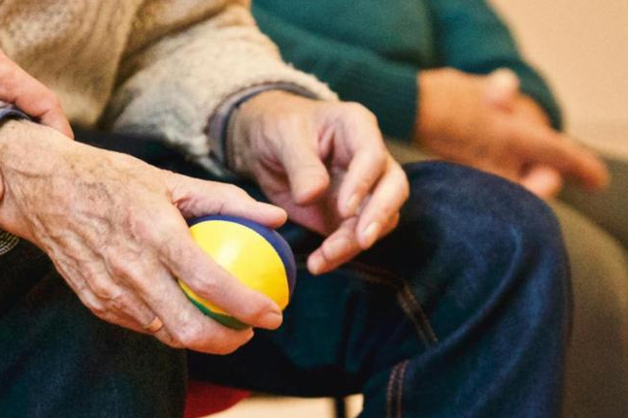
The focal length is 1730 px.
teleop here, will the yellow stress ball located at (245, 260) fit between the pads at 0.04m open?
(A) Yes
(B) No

(B)

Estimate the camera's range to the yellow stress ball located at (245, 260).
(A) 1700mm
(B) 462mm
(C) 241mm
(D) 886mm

(D)

